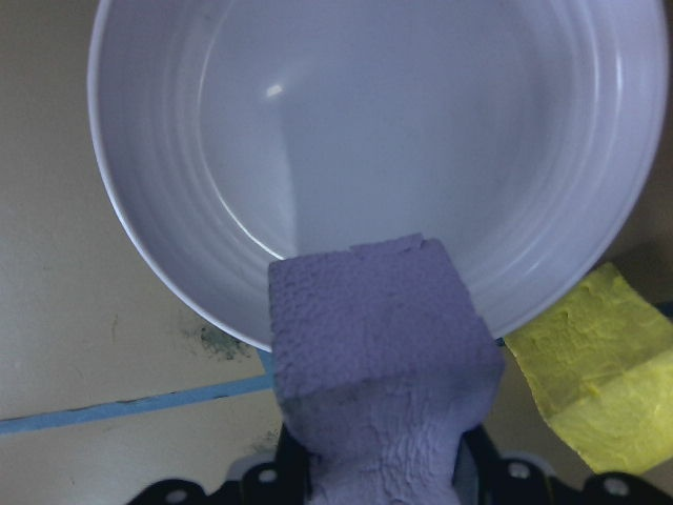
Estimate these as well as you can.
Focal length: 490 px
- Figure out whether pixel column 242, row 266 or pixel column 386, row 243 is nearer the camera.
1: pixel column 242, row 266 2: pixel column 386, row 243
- 2
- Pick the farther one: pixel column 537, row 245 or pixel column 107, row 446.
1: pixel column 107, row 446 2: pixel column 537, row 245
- 1
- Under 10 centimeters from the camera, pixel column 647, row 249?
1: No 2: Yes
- 1
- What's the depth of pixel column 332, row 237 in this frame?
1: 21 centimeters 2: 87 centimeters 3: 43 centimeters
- 1
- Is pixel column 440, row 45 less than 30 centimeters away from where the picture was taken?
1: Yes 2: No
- 1
